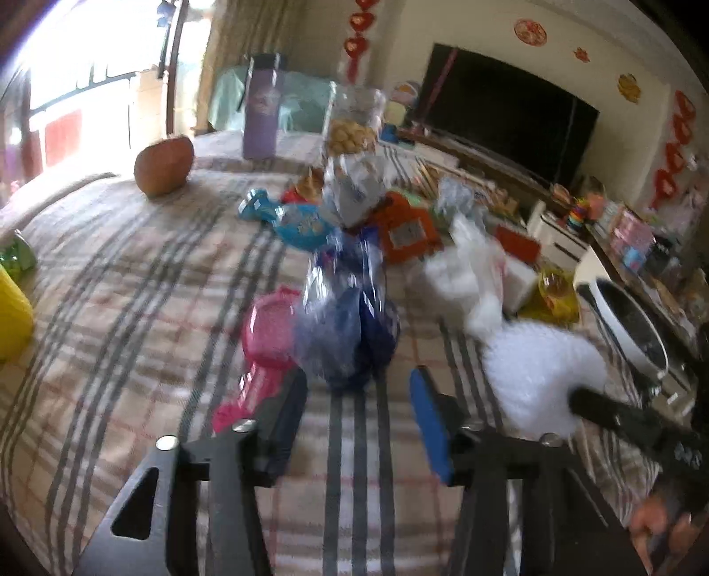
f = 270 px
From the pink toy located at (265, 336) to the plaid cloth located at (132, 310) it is 10.5 centimeters.
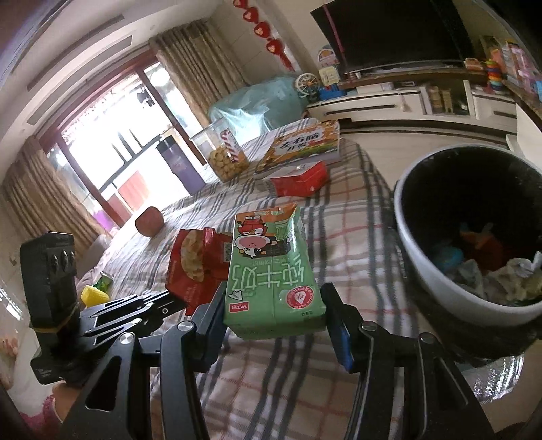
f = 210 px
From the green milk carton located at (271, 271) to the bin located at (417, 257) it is 9.2 centimeters.
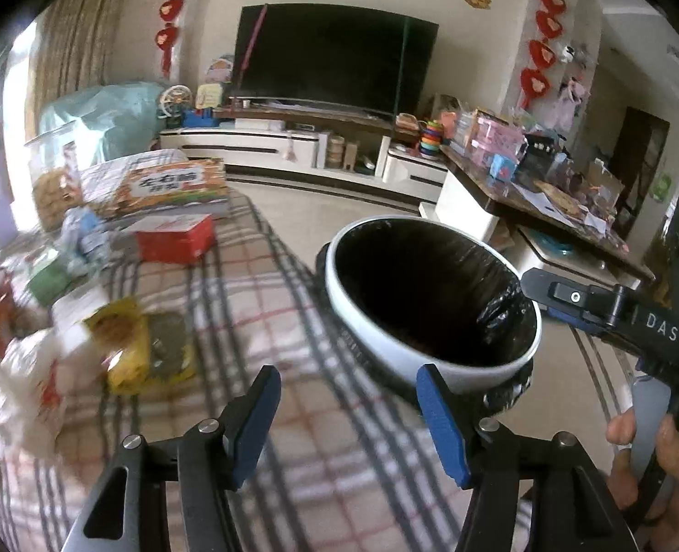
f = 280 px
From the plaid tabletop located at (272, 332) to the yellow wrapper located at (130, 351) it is 9.2 centimeters.
